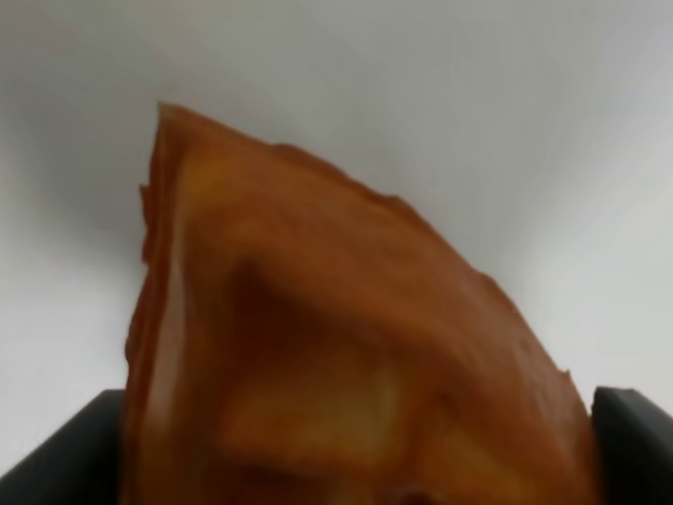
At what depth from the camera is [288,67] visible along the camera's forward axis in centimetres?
15.2

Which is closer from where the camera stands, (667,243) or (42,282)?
(42,282)

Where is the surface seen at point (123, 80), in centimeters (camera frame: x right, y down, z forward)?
(-3.9, -3.2, 14.7)

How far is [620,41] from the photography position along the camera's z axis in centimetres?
16.6

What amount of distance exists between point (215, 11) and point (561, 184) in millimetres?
81

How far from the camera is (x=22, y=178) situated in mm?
148

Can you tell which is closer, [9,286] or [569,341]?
[9,286]

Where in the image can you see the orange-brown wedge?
(346,382)

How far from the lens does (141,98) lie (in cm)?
14.8

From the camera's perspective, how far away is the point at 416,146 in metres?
0.162

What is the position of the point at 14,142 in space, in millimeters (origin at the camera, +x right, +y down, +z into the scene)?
(-59, -20, 146)

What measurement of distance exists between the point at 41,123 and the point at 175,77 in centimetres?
2.6

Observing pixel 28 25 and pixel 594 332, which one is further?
pixel 594 332

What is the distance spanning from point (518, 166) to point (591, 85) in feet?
0.074

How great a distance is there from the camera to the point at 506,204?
170 mm

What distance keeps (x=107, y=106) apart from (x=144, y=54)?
0.012 m

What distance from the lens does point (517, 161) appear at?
168 millimetres

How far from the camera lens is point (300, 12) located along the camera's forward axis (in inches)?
5.91
